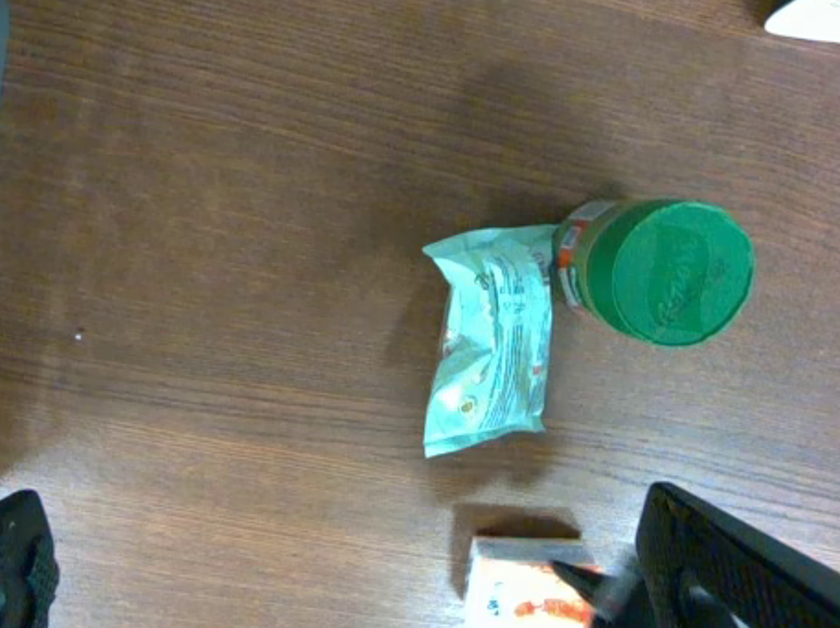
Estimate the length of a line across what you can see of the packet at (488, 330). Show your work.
Actual size ≈ 11.3 cm
Edges: (488, 230), (490, 440)
Size in pixels = √((490 - 488)² + (440 - 230)²) = 210 px
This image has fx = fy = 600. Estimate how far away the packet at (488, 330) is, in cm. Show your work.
Depth = focal length · actual size / size in pixels = 600 · 11.3 / 210 = 32.3 cm
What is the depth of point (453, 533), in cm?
37.4
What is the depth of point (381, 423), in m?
0.359
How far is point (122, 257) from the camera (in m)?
0.335
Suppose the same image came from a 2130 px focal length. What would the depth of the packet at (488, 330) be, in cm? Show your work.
Depth = focal length · actual size / size in pixels = 2130 · 11.3 / 210 = 114.6 cm
